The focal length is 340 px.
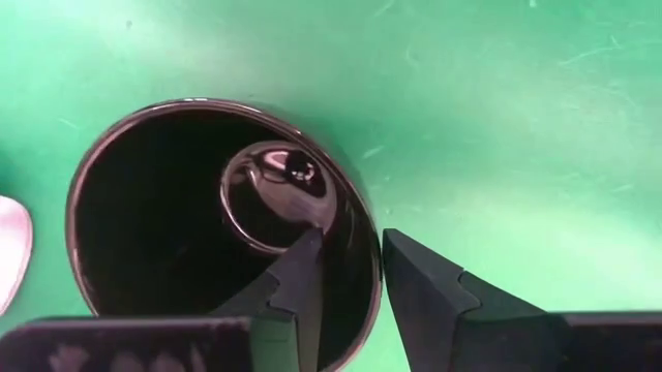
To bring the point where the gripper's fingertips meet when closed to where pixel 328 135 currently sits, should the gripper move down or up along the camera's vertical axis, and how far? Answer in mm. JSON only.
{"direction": "up", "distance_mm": 46}

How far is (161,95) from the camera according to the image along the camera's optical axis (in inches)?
7.39

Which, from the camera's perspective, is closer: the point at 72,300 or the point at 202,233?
the point at 202,233

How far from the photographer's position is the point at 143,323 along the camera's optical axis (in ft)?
0.11

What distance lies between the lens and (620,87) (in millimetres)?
157

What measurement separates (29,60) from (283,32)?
152 mm

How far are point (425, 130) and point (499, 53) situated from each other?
0.162 ft

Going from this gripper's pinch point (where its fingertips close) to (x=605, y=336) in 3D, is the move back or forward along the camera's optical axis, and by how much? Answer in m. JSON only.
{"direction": "back", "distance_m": 0.074}

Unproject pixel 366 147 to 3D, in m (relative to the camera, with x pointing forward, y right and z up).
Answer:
(0.180, 0.019, 0.021)

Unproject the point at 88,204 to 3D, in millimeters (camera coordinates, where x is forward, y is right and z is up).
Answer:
(119, -87, -6)

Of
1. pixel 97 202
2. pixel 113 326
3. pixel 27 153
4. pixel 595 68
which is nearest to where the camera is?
pixel 113 326

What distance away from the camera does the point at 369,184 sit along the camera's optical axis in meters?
0.19

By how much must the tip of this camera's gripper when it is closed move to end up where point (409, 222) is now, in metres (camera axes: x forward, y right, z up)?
(0.079, 0.033, -0.002)

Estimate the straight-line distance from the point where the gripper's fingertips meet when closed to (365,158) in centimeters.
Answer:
8.1

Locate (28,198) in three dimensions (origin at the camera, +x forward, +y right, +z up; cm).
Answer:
(21.8, -19.9, -0.8)

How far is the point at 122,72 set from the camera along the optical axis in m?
0.19

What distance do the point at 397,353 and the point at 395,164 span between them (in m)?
0.12

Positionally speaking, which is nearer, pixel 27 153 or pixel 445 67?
pixel 445 67

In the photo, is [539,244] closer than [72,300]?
Yes

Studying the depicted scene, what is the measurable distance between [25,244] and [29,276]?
0.03m

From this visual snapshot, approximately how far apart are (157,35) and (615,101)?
0.768ft

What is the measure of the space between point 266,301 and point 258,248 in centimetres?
12.9

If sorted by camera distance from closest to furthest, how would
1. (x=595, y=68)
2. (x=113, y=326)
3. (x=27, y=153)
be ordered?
(x=113, y=326)
(x=595, y=68)
(x=27, y=153)

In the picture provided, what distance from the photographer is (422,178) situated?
0.18 meters

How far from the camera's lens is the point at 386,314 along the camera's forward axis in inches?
8.14

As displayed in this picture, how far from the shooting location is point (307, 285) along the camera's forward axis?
0.220ft

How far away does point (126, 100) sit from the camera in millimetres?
191
